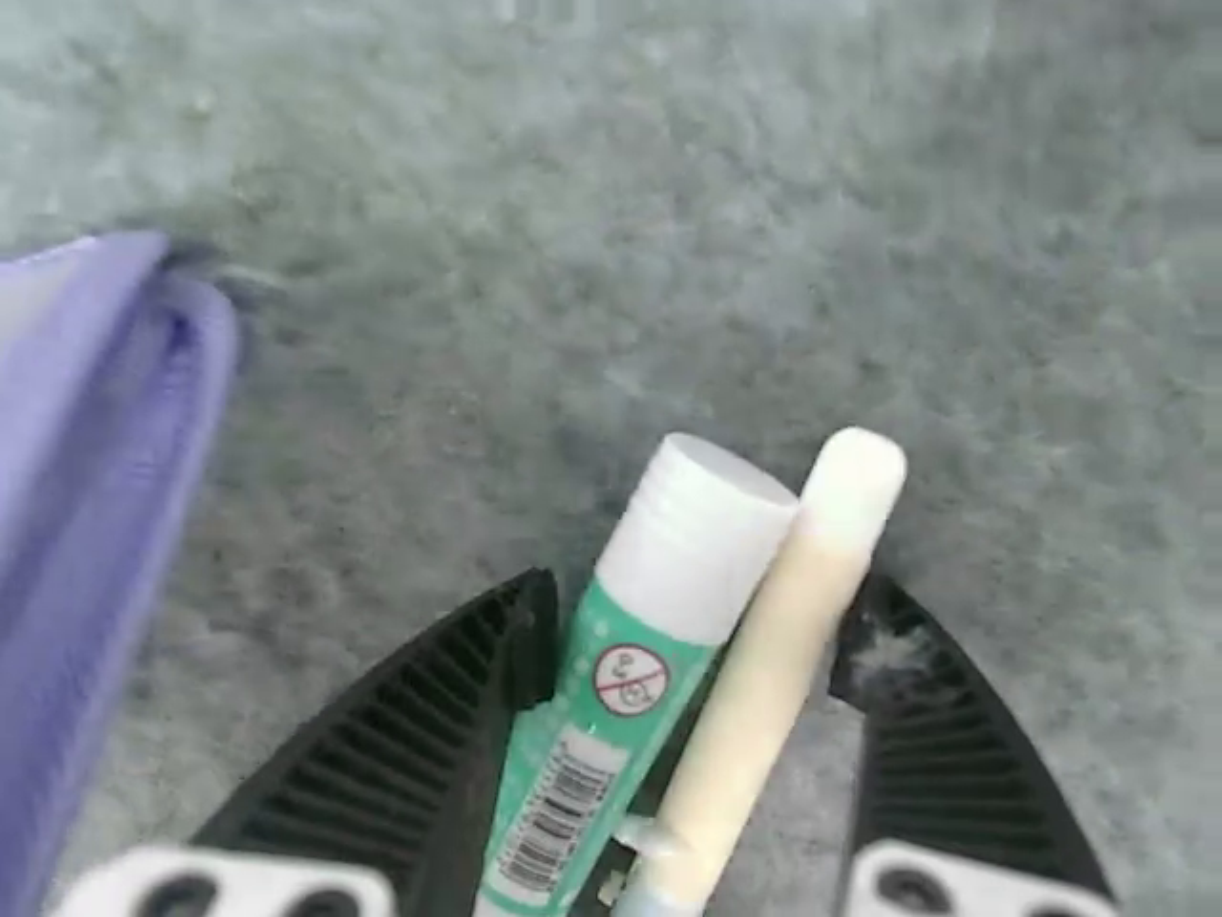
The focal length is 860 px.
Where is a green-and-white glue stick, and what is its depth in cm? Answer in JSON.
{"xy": [650, 633], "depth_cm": 11.2}
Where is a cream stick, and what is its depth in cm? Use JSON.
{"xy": [793, 595], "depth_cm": 11.8}
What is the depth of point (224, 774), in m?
0.15
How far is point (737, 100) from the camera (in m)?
0.12
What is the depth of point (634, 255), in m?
0.12
